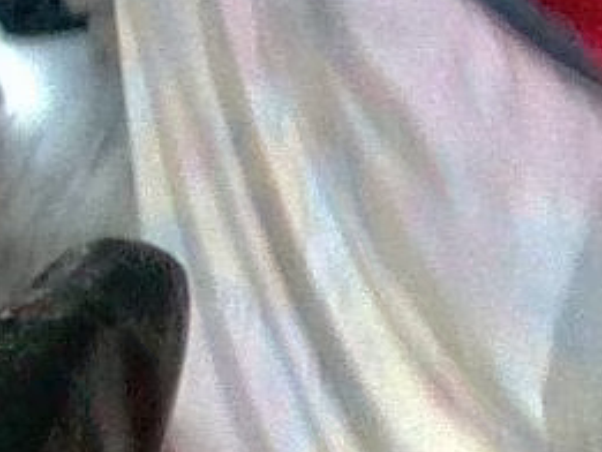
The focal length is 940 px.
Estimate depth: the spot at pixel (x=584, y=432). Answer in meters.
0.39
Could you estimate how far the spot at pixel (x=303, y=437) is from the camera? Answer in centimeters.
53
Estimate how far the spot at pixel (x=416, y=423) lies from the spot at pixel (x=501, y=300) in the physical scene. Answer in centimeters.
10
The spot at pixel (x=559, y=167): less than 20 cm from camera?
no
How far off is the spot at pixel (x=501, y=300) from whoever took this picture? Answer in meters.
0.39
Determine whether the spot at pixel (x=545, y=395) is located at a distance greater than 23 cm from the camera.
yes
